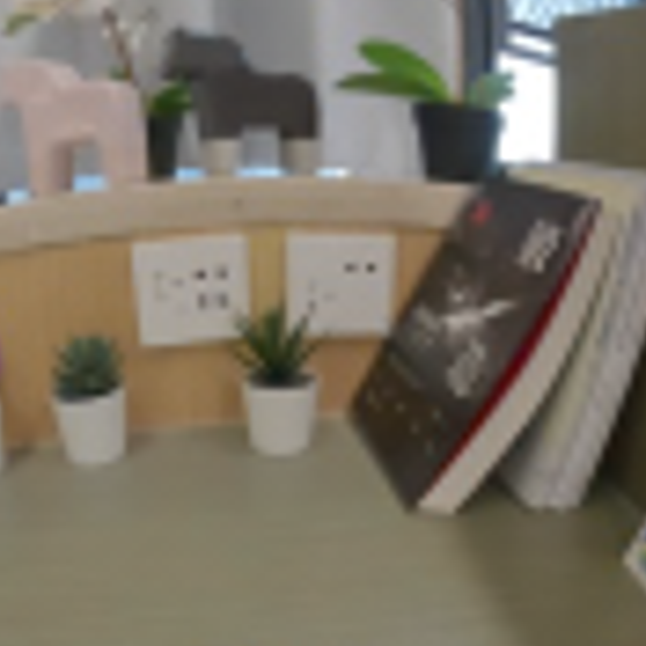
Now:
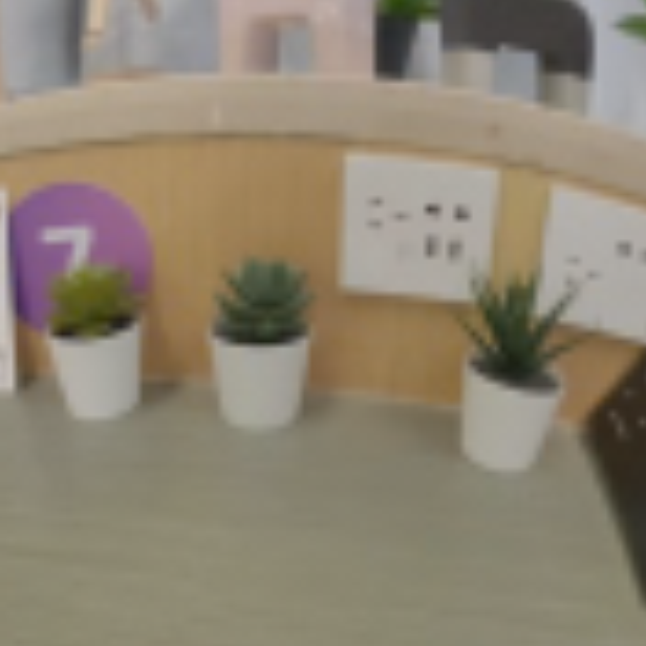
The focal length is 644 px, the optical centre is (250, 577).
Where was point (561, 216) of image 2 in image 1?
[297, 256]
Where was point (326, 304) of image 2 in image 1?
[133, 361]
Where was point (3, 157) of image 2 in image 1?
out of view
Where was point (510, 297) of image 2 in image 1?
[265, 324]
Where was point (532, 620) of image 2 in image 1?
[318, 539]
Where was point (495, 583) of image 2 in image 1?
[287, 523]
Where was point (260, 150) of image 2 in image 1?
[69, 254]
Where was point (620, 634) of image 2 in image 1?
[388, 535]
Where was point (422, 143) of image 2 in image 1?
[185, 226]
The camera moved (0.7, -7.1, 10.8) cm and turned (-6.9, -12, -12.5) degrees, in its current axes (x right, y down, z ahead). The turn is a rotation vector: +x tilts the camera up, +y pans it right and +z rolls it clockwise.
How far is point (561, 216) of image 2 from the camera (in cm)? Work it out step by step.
In image 1: (297, 256)
Lens distortion: too large to triangulate
Depth by eye ≈ 29.6 cm
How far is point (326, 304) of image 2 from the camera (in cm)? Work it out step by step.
In image 1: (133, 361)
Lens distortion: too large to triangulate
Depth by eye ≈ 37.2 cm
